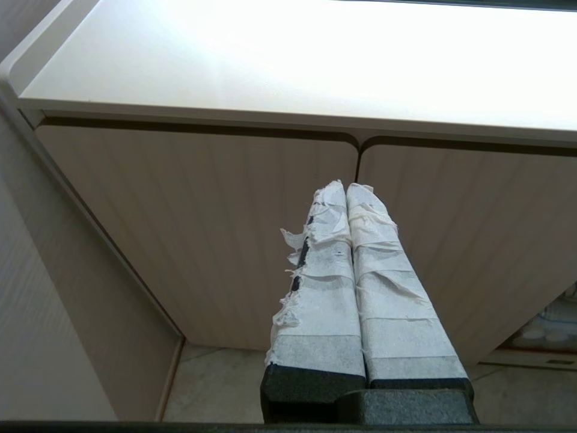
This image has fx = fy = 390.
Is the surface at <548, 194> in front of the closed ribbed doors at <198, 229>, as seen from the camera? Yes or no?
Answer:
Yes.
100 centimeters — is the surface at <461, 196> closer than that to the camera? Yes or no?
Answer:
Yes.
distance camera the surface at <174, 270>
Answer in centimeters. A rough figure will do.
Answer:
Roughly 81 centimeters.
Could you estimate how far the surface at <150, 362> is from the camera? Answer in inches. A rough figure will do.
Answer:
Roughly 41 inches.
